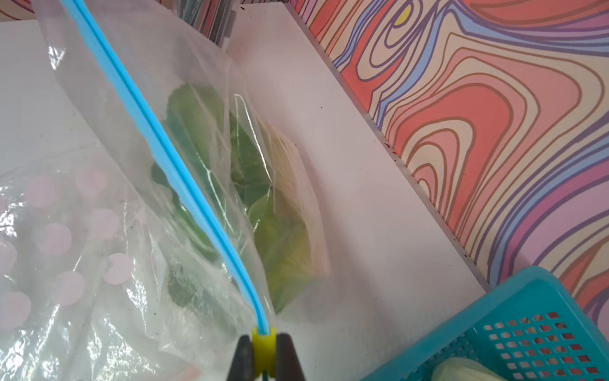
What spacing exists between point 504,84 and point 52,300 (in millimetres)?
565

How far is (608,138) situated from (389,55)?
11.29 inches

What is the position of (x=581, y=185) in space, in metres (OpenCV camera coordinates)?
(0.314, -0.006, 0.395)

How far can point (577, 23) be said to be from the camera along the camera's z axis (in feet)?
1.17

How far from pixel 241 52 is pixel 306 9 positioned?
22.3 cm

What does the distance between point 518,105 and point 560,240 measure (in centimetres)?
16.6

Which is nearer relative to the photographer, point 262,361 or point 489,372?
point 262,361

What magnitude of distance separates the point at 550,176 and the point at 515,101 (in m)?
0.10

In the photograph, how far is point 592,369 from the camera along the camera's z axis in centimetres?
35.9

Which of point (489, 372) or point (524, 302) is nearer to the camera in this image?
point (489, 372)

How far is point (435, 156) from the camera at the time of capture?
51.3cm

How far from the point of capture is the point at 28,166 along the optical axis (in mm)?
282

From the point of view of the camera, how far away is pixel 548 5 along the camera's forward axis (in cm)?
36.9

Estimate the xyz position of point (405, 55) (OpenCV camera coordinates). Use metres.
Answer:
(0.156, -0.203, 0.500)

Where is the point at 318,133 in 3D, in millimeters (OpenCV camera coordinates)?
(18, -86, 479)

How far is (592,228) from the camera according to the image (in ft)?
1.31

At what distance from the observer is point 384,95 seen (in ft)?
1.80

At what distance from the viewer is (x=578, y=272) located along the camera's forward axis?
0.42 metres

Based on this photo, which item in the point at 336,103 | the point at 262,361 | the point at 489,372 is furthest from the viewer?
the point at 336,103

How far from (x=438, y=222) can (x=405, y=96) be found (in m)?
0.20

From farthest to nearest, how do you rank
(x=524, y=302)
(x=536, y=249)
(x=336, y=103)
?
1. (x=336, y=103)
2. (x=536, y=249)
3. (x=524, y=302)

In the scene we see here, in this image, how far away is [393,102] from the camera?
54.0 cm

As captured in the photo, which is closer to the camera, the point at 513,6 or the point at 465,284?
the point at 513,6
